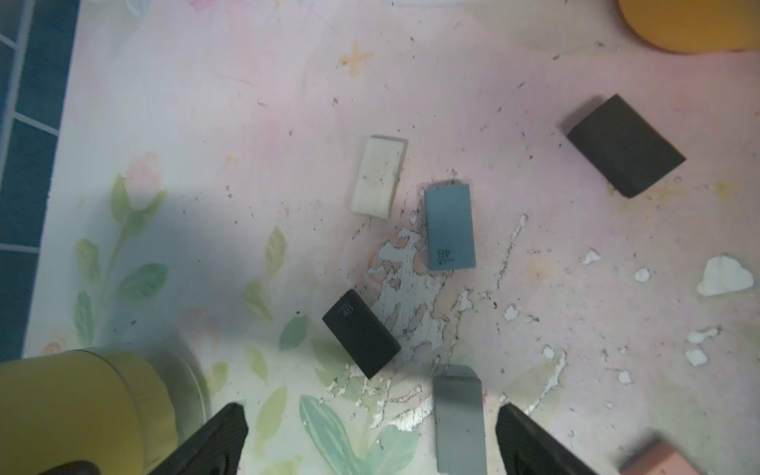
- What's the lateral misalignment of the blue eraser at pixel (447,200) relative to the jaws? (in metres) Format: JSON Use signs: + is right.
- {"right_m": 0.041}
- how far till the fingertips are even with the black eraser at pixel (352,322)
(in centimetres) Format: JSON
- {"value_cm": 5.8}
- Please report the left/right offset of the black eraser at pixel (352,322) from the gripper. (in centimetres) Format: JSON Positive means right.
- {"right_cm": -1.2}
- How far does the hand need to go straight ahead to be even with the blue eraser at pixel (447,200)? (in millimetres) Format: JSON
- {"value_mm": 81}
